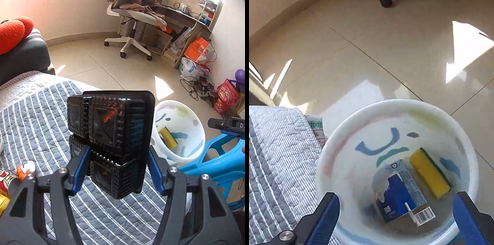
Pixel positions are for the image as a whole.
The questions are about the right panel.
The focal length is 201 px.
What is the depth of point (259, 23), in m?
1.003
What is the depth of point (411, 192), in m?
0.333
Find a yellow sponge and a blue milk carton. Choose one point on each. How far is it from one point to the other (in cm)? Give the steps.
Yellow sponge: pixel (429, 173), depth ≈ 32.8 cm
Blue milk carton: pixel (400, 196), depth ≈ 32.5 cm
Difference across the image ≈ 6.1 cm
Depth difference = 32.8 - 32.5 = 0.3 cm
Distance = √(difference across the image² + depth difference²) = √(6.1² + 0.3²) = 6.1 cm
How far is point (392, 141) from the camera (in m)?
0.329
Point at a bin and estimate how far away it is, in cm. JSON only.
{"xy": [337, 155], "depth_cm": 25.5}
